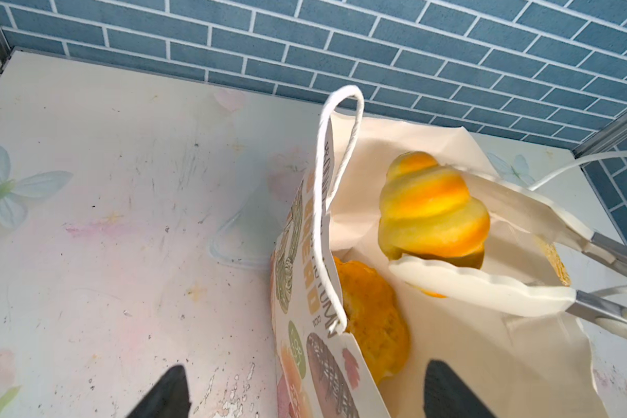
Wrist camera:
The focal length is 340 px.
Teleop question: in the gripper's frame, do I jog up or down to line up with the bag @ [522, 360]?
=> down
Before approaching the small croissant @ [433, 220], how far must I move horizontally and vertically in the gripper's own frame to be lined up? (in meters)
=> right: 0.077 m, then down: 0.024 m
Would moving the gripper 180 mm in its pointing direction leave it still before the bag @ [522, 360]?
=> no
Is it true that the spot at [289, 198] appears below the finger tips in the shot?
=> no
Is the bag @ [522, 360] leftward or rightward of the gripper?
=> right
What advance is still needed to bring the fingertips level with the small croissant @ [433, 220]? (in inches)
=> 4.2 in
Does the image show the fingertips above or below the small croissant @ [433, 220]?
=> below
